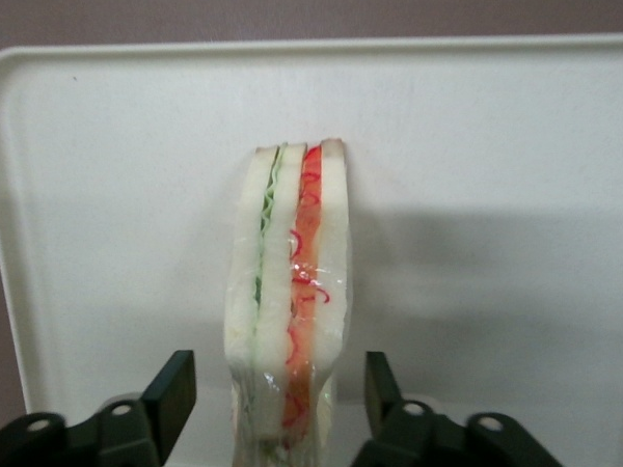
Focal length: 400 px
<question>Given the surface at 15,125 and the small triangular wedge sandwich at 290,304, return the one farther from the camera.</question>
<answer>the surface at 15,125</answer>
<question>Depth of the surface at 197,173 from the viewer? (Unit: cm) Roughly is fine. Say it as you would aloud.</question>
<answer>twenty-two centimetres</answer>
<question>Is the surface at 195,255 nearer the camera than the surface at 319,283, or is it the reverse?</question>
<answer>the surface at 319,283</answer>
